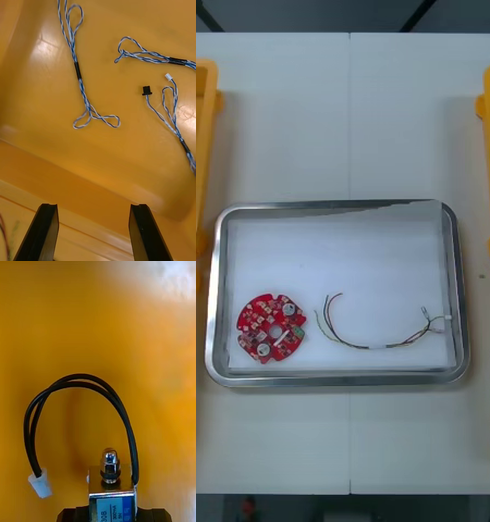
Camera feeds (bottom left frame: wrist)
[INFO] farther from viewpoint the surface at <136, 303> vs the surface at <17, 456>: the surface at <17, 456>
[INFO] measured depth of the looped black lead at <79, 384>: 4.2 inches
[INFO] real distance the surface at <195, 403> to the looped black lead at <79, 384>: 1.6 inches
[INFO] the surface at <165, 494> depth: 4.6 inches
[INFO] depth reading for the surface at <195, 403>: 4.2 inches
